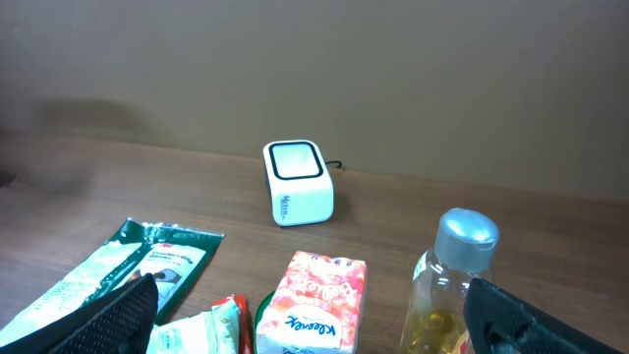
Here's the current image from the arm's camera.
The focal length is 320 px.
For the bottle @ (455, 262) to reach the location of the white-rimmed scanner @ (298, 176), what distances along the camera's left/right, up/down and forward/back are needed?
Left: 9.9cm, up: 4.7cm and forward: 27.9cm

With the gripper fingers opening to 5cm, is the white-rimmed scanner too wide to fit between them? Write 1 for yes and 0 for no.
1

